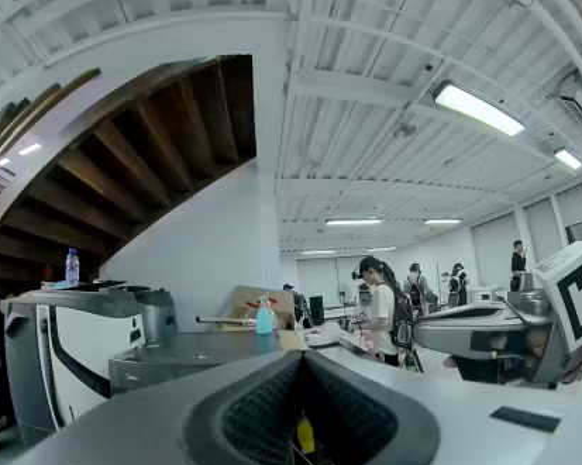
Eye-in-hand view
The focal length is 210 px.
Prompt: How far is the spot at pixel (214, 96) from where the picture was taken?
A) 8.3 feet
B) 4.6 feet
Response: B)

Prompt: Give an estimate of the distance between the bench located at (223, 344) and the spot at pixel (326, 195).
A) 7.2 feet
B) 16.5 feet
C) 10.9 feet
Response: C)

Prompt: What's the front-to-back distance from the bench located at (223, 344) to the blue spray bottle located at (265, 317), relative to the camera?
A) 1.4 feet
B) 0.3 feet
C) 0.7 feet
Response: C)

